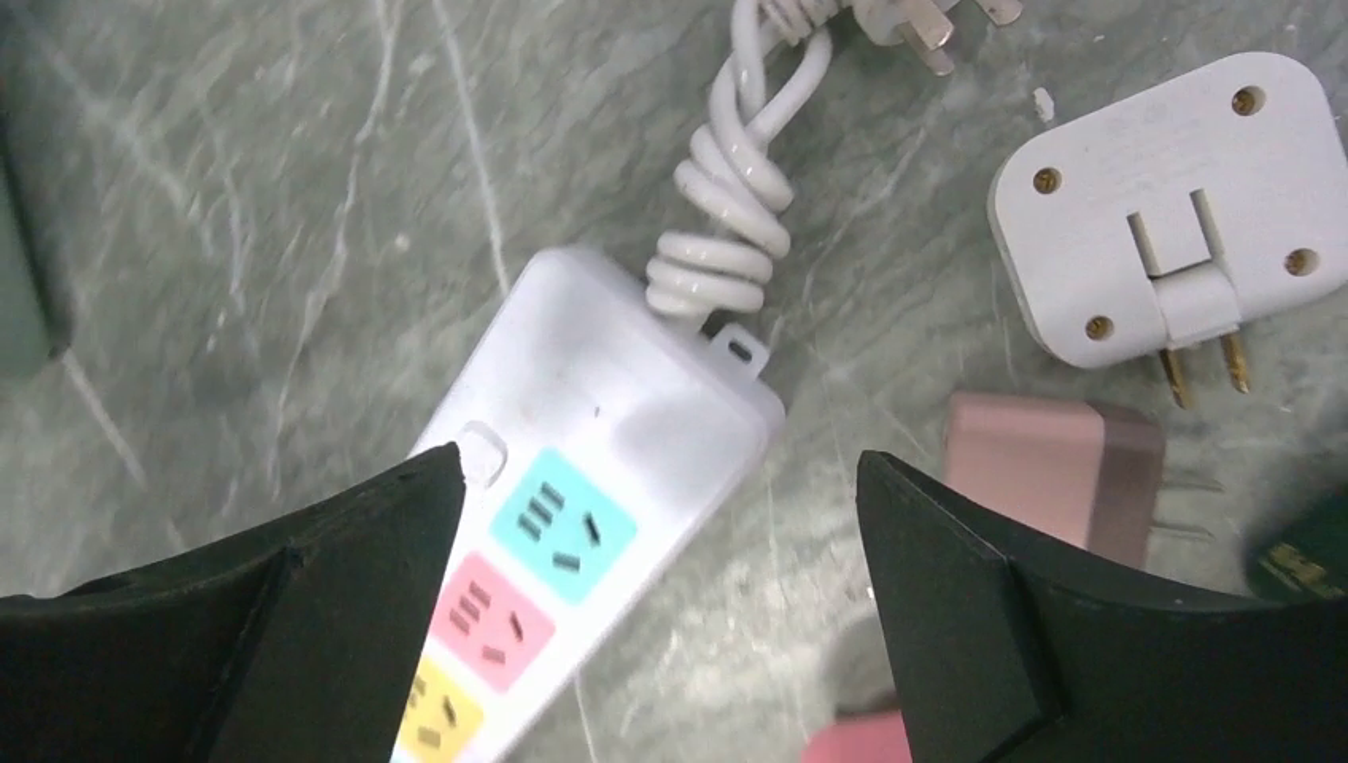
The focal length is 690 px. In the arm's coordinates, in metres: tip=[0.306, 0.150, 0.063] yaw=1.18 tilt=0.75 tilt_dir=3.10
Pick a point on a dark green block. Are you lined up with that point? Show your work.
Dark green block: at (1312, 557)
Going straight down, the gripper lands at: (696, 435)
Gap right in the picture ≈ 0.138 m
Gap up in the picture ≈ -0.022 m
Picture right, in the arm's axes = (cos(yaw), sin(yaw)) = (cos(1.18), sin(1.18)) = (0.381, 0.925)
Picture up, in the arm's axes = (-sin(yaw), cos(yaw)) = (-0.925, 0.381)
Move = gap right · picture right + gap up · picture up = 0.138 · (0.381, 0.925) + (-0.022) · (-0.925, 0.381) = (0.073, 0.119) m
Target = tip + move = (0.306, 0.150) + (0.073, 0.119) = (0.379, 0.269) m
Distance to move = √(0.073² + 0.119²) = 0.140 m
Lined up (within 0.02 m)? 0.140 ≥ 0.02, so no
